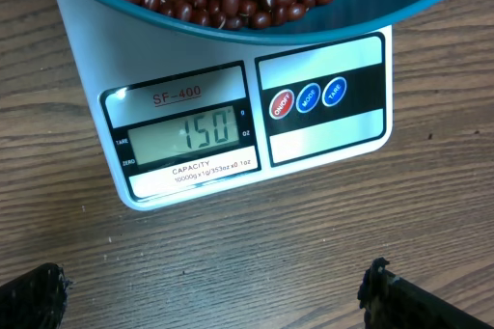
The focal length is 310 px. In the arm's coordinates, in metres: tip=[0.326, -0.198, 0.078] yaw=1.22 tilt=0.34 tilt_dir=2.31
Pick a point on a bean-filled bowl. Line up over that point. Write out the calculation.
Bean-filled bowl: at (252, 20)
Where the gripper would land: (192, 206)
Error right in the picture ≈ 0.019 m
Error up in the picture ≈ 0.086 m
Picture right, in the arm's axes = (cos(yaw), sin(yaw)) = (cos(1.22), sin(1.22)) = (0.344, 0.939)
Picture up, in the arm's axes = (-sin(yaw), cos(yaw)) = (-0.939, 0.344)
Move = error right * picture right + error up * picture up = 0.019 * (0.344, 0.939) + 0.086 * (-0.939, 0.344) = (-0.074, 0.047) m
Goal = tip + move = (0.326, -0.198) + (-0.074, 0.047) = (0.252, -0.151) m
Length of the move = sqrt((-0.074)^2 + 0.047^2) = 0.088 m
Already lined up (within 0.02 m)? 0.088 >= 0.02, so no
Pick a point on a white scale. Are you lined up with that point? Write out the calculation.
White scale: at (222, 114)
Where the gripper would land: (192, 206)
Error right in the picture ≈ 0.014 m
Error up in the picture ≈ 0.052 m
Picture right, in the arm's axes = (cos(yaw), sin(yaw)) = (cos(1.22), sin(1.22)) = (0.344, 0.939)
Picture up, in the arm's axes = (-sin(yaw), cos(yaw)) = (-0.939, 0.344)
Move = error right * picture right + error up * picture up = 0.014 * (0.344, 0.939) + 0.052 * (-0.939, 0.344) = (-0.044, 0.031) m
Goal = tip + move = (0.326, -0.198) + (-0.044, 0.031) = (0.282, -0.167) m
Length of the move = sqrt((-0.044)^2 + 0.031^2) = 0.054 m
Lined up (within 0.02 m)? 0.054 >= 0.02, so no
